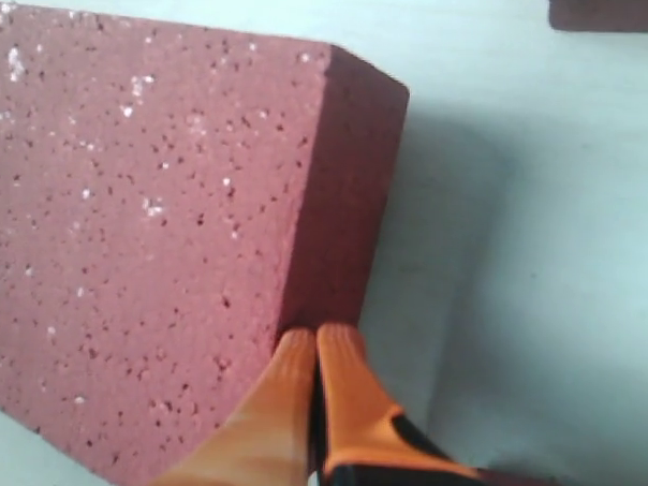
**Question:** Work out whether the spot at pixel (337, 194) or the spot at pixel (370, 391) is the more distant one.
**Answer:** spot at pixel (337, 194)

